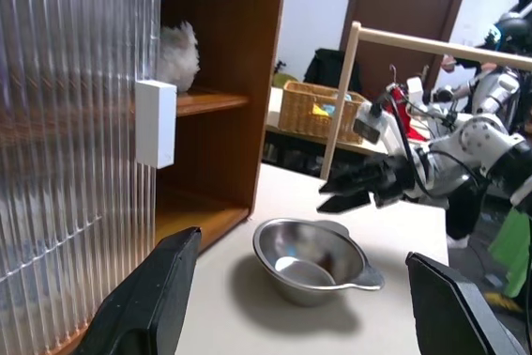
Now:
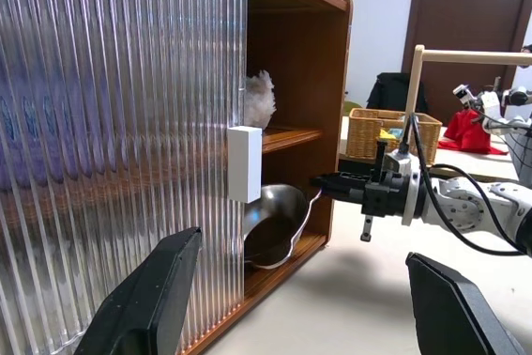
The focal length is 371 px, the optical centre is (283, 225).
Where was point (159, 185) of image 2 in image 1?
[44, 139]
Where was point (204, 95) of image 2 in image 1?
[103, 37]
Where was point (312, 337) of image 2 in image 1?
[227, 314]
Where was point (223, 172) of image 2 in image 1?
[129, 131]
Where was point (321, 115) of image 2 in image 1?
[249, 82]
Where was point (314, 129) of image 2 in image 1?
[241, 95]
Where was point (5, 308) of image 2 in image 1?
out of view
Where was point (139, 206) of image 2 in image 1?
[14, 162]
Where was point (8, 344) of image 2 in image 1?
out of view
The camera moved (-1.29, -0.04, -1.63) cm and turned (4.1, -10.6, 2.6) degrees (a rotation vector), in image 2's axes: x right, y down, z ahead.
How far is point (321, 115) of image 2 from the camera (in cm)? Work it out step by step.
Match in image 1: (249, 82)
Lens distortion: small
Corrected for the turn = (249, 82) rotated by (-4.1, 10.6, -2.6) degrees = (312, 112)
Parallax in x = 312 − 321 = -9 px, too small to triangulate
Depth by eye ≈ 45.0 cm
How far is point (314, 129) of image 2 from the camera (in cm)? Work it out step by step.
Match in image 1: (241, 95)
Lens distortion: small
Corrected for the turn = (241, 95) rotated by (-4.1, 10.6, -2.6) degrees = (305, 125)
Parallax in x = 305 − 314 = -9 px, too small to triangulate
Depth by eye ≈ 45.4 cm
